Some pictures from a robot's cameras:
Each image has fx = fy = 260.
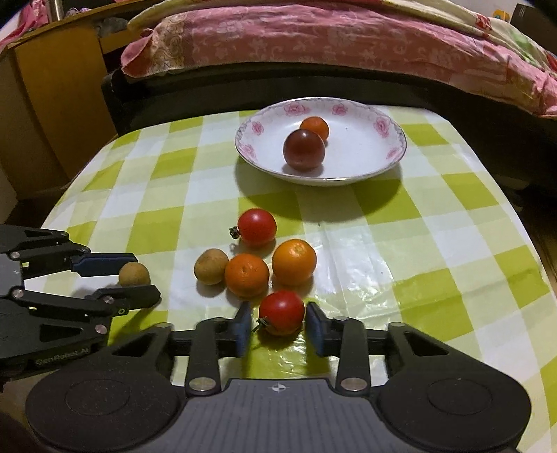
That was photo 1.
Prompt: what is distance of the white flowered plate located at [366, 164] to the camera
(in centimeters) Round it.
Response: 24 centimetres

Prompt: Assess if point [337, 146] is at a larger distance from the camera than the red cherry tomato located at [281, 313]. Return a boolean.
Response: true

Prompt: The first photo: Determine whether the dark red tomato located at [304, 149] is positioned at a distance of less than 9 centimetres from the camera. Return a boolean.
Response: false

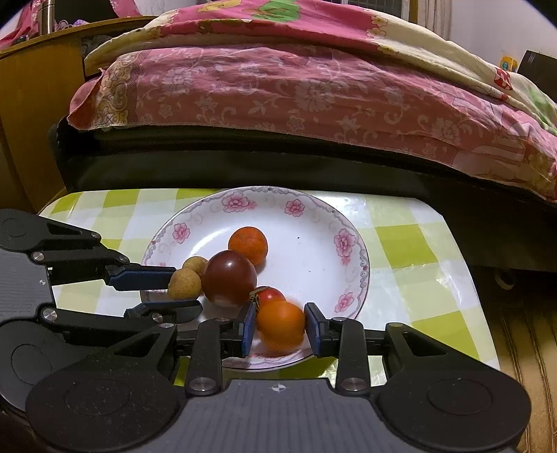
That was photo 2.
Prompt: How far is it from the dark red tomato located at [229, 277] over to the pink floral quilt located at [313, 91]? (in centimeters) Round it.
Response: 20 centimetres

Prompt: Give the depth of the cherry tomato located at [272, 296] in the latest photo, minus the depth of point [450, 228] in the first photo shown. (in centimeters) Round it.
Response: -3 centimetres

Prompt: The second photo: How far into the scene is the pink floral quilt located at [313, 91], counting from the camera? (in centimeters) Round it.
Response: 23 centimetres

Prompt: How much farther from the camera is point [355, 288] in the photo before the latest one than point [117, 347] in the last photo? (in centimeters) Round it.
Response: 11 centimetres

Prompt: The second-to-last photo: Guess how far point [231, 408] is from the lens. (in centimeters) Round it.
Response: 5 centimetres

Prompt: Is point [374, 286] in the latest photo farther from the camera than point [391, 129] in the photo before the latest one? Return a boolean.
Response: false

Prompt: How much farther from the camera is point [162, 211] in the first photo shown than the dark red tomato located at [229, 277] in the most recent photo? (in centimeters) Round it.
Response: 7 centimetres

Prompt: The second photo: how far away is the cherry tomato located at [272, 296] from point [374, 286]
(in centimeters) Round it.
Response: 10 centimetres

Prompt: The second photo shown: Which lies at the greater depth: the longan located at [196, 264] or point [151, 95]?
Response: point [151, 95]

